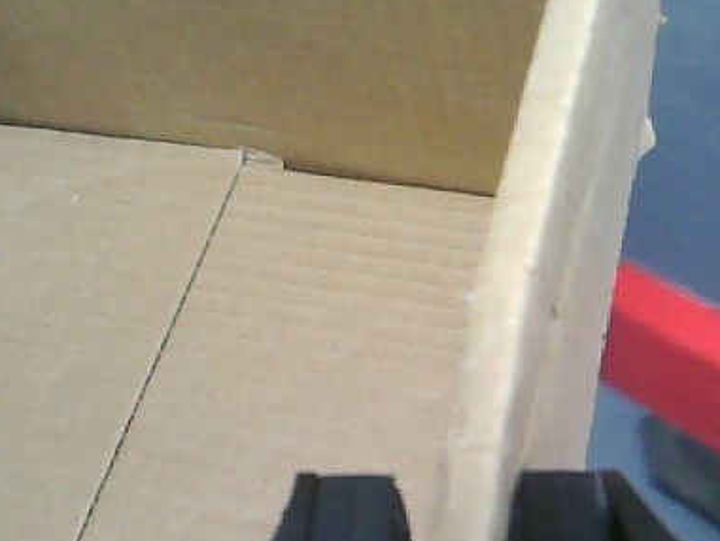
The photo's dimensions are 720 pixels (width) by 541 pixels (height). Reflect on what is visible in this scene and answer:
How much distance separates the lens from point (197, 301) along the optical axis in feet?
1.134

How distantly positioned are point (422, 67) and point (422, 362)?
0.316 feet

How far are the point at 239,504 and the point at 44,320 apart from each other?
0.362 feet

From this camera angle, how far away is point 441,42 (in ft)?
0.919

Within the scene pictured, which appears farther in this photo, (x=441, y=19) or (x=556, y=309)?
(x=441, y=19)

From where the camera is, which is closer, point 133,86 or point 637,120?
point 637,120

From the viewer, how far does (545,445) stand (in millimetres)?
123

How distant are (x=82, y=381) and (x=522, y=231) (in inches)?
10.28

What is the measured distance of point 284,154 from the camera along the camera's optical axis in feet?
1.176

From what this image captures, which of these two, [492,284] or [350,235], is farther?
[350,235]

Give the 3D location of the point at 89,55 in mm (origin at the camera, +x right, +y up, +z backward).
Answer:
(-95, 76, -344)

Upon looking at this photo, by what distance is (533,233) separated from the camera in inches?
4.31

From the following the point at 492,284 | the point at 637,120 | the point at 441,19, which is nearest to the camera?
the point at 492,284

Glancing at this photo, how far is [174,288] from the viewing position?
35.1 cm

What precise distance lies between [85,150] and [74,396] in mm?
110

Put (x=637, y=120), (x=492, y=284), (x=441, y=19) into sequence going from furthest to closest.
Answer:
(x=441, y=19) → (x=637, y=120) → (x=492, y=284)

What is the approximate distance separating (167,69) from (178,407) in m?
0.118

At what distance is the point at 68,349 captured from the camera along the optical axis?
13.69 inches

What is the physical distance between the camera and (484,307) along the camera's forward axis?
0.100 meters

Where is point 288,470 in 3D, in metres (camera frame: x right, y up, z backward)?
(-0.023, -0.064, -0.304)

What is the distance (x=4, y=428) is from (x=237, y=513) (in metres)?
0.094

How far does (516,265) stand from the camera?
0.106 m

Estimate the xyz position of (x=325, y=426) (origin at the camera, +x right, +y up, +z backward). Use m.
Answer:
(-0.011, -0.051, -0.309)
